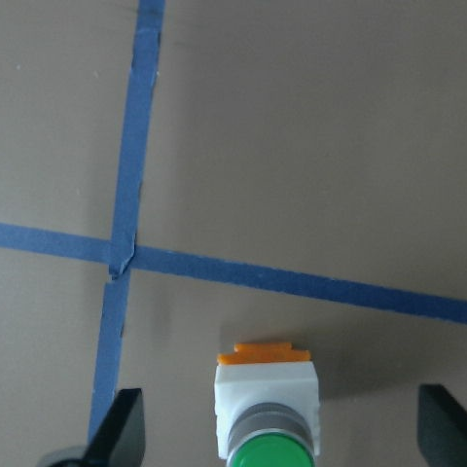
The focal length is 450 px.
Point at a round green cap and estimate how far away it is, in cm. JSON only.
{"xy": [266, 449], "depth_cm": 13.1}
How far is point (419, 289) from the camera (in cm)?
18.6
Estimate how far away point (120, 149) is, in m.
0.181
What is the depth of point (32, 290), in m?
0.191
